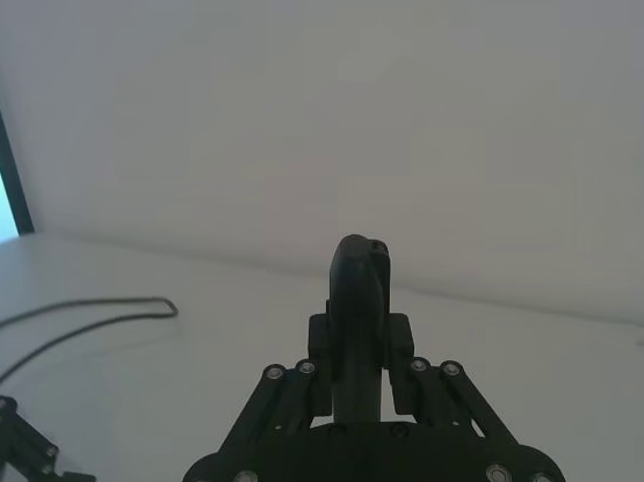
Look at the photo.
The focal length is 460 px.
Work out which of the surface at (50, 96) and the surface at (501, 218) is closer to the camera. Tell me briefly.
The surface at (501, 218), I think.
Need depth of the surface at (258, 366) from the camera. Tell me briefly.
Roughly 41.7 centimetres.
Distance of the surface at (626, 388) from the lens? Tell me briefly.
About 37.9 centimetres from the camera.
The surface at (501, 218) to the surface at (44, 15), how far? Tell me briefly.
That's roughly 61.0 centimetres.
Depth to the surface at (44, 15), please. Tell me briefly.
57.6 centimetres from the camera.
